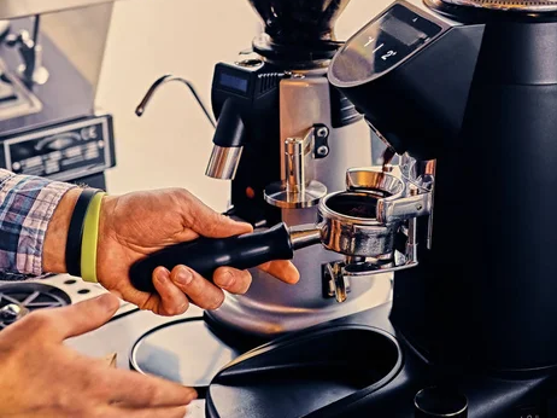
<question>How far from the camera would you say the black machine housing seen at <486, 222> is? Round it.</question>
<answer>1.2 m</answer>
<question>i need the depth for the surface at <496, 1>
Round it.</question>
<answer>1.2 m</answer>
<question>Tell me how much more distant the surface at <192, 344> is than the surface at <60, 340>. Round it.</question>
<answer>0.3 m</answer>
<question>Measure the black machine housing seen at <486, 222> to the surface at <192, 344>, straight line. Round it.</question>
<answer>0.4 m</answer>
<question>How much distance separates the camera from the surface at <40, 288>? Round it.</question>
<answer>1.6 m</answer>
